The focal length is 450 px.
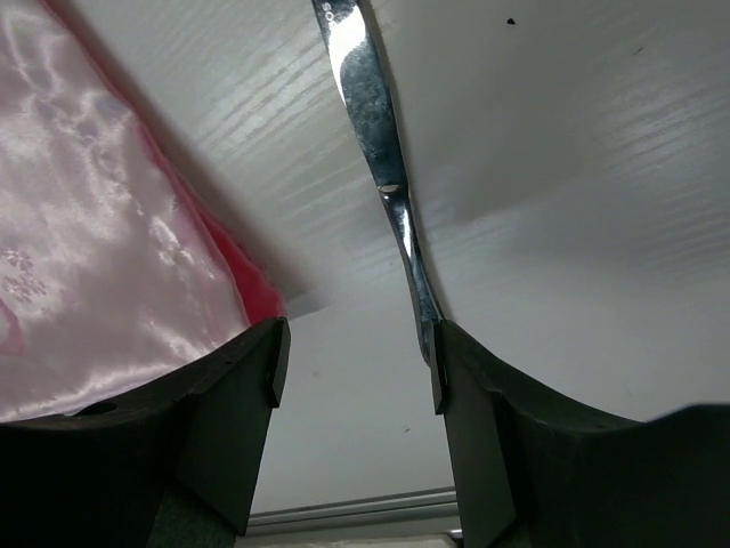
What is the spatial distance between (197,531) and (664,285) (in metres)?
0.169

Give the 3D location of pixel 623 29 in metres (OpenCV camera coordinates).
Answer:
(0.068, -0.066, 0.121)

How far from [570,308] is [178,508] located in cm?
15.6

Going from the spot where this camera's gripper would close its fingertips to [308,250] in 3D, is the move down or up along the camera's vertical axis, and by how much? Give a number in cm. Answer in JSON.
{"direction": "up", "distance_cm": 2.8}

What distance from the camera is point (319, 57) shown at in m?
0.143

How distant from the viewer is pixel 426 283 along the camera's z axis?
0.186 metres

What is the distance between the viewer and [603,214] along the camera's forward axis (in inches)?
6.04

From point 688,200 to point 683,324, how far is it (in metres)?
0.056

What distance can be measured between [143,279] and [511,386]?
0.183m

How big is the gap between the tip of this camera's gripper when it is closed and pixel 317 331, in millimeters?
75

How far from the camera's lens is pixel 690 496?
0.034 meters

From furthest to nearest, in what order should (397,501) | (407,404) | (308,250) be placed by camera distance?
1. (397,501)
2. (407,404)
3. (308,250)

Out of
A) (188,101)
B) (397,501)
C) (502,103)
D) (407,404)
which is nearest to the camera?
(502,103)

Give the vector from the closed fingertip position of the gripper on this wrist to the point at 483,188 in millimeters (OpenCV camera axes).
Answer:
(44, -48, 8)

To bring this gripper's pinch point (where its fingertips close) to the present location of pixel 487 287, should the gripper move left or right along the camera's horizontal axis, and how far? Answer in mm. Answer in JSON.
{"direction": "right", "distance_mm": 52}

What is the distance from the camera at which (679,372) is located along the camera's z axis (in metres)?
0.188

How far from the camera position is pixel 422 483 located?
0.286m

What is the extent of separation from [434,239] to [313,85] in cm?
7.1

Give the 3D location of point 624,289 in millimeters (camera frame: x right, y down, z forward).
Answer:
(95, 7, 169)

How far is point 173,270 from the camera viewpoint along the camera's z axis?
19.6 centimetres

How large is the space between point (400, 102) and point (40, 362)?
283 mm

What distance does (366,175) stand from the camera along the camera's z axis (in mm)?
164

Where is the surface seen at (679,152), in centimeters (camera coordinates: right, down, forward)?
(9.4, -3.6, 13.7)

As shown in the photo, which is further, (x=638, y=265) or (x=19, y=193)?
(x=19, y=193)

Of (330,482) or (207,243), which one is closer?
(207,243)

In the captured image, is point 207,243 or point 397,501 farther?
point 397,501

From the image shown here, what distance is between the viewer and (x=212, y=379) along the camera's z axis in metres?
0.092
